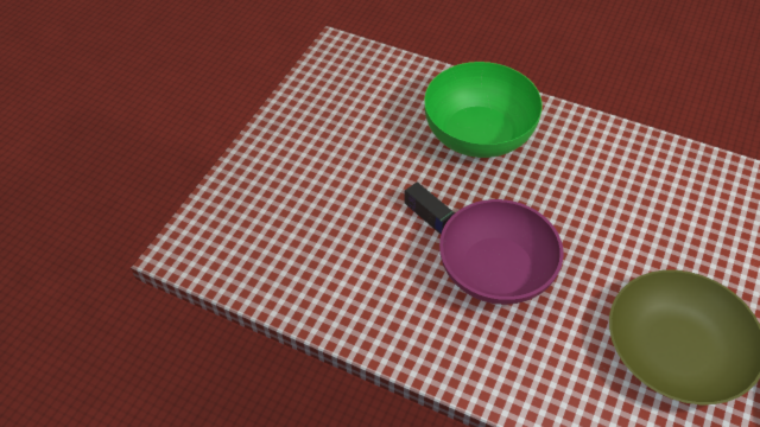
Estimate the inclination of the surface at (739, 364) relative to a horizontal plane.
About 36°.
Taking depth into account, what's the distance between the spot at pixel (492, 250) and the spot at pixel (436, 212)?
About 3 inches.
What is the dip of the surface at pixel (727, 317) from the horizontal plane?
About 39°.
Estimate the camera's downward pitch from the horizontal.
About 52°.
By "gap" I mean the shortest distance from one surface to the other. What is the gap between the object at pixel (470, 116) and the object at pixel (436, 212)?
About 3 inches.
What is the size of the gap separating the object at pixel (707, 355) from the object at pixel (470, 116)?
About 9 inches.
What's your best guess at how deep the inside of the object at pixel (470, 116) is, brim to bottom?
About 2 inches.
